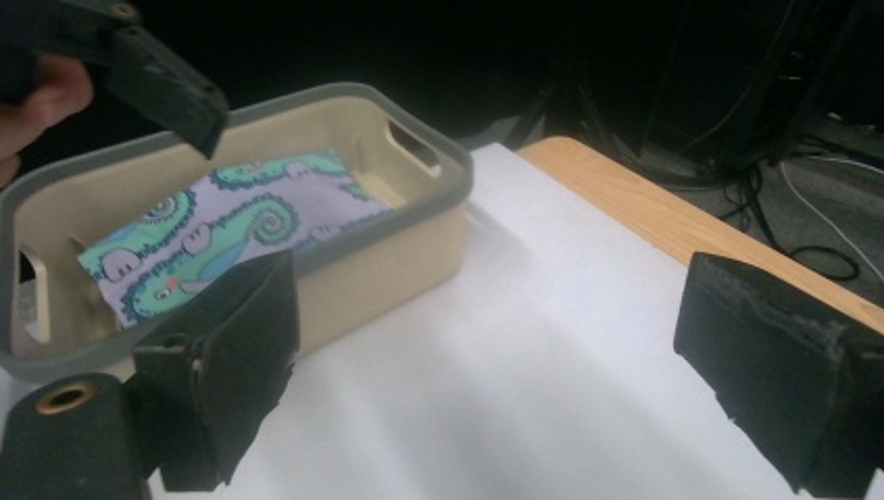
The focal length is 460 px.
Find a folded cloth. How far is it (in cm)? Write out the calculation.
Location: (224, 234)
Opposite edges: (97, 283), (344, 172)
Size in pixels = √((344 − 97)² + (283 − 172)²) = 271 px
True size ≈ 19.0 cm
Depth = focal length × true size / size in pixels = 460 × 19.0 / 271 = 32.3 cm
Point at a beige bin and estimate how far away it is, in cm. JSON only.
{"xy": [418, 244], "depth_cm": 29.0}
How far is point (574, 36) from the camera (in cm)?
121.0
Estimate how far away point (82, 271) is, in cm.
32.5
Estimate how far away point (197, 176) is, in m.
0.36
